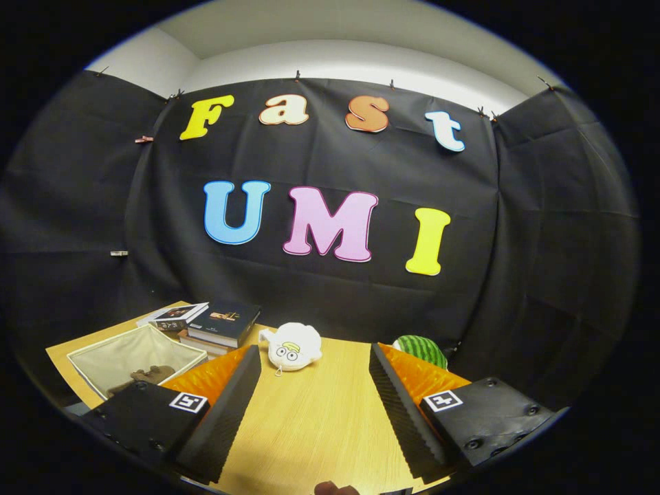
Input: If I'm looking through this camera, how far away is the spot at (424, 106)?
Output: The depth is 0.852m.
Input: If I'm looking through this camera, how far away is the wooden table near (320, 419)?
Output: The depth is 0.359m.
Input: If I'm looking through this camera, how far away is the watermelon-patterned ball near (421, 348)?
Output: The depth is 0.513m.
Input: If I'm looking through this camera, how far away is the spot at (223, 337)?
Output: The depth is 0.511m.
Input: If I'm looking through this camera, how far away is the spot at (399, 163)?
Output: The depth is 0.883m.
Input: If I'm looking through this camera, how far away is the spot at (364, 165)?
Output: The depth is 0.883m.
